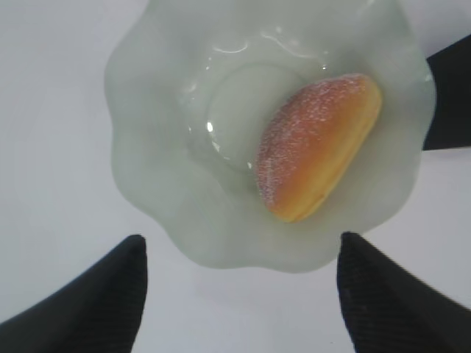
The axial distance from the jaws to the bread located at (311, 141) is 119 mm.
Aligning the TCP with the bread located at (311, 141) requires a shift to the right.
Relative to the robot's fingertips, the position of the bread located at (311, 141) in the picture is higher.
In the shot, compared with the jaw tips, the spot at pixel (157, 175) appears higher.
